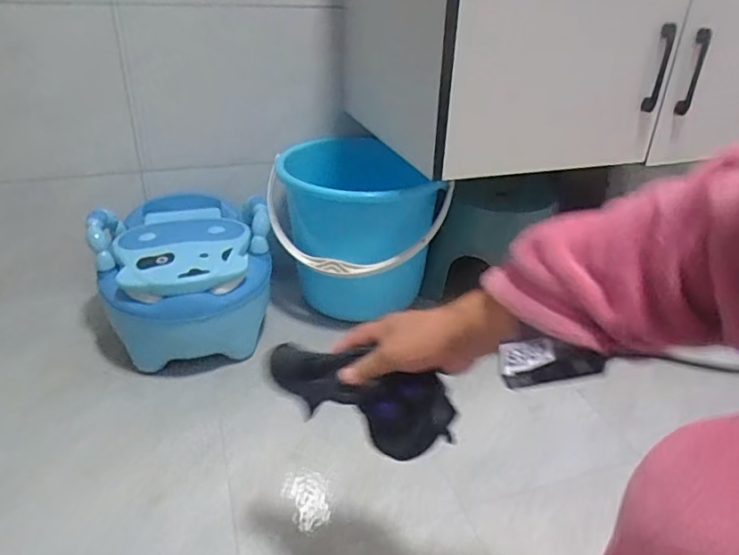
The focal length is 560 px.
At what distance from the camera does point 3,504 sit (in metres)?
0.763

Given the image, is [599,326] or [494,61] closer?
[599,326]

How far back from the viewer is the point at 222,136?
1.404m

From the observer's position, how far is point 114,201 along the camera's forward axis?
1.192m

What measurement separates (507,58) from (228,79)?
2.116 feet

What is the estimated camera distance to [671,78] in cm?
85.7

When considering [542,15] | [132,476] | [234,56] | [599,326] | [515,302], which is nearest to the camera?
[599,326]

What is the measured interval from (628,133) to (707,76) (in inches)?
13.08

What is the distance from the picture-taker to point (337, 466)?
80.1 cm

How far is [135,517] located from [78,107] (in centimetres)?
78.0

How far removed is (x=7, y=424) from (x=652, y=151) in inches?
45.02

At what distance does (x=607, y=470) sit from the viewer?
0.831 meters

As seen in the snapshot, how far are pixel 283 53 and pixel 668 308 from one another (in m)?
1.105

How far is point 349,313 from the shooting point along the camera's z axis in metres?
1.143

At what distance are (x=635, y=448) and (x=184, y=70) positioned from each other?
1.161 m

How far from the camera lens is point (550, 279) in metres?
0.392

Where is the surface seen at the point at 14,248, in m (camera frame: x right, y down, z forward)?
(-0.740, -0.060, 1.162)

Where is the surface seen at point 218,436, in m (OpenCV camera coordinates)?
(-0.234, 0.247, 0.866)

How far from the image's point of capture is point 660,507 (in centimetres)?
27.2

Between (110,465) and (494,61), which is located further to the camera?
(494,61)

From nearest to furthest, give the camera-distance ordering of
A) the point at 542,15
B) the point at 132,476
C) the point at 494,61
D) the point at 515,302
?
the point at 515,302 < the point at 132,476 < the point at 542,15 < the point at 494,61

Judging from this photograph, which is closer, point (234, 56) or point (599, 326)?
point (599, 326)

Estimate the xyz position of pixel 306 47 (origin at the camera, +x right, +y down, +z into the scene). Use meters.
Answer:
(-0.141, -0.510, 1.239)
